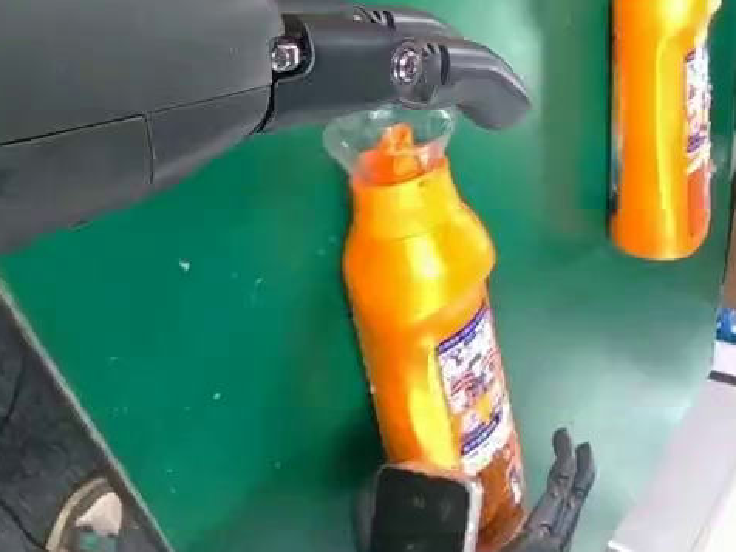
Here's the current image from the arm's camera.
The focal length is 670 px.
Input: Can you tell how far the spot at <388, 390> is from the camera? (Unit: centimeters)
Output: 37.6 centimetres
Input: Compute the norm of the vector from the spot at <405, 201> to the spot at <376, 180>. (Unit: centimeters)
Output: 1.8 centimetres
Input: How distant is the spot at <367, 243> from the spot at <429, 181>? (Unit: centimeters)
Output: 4.4 centimetres
